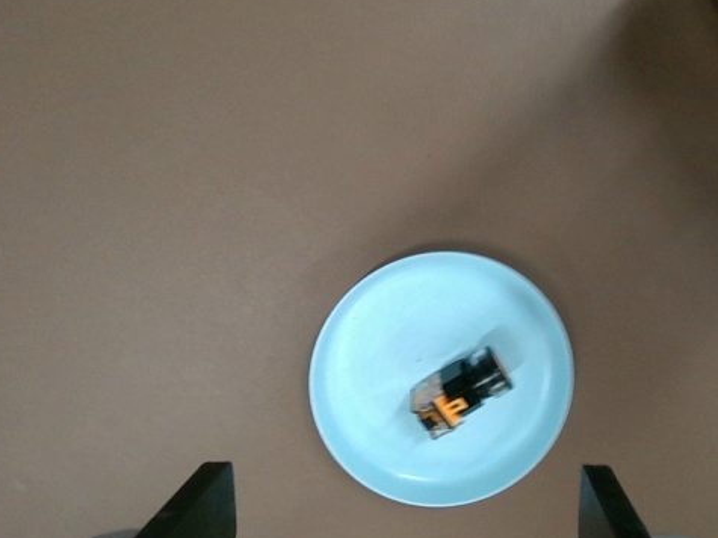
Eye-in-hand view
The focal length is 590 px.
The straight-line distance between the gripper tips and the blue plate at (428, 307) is 0.254 m.
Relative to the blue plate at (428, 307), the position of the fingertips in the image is lower.
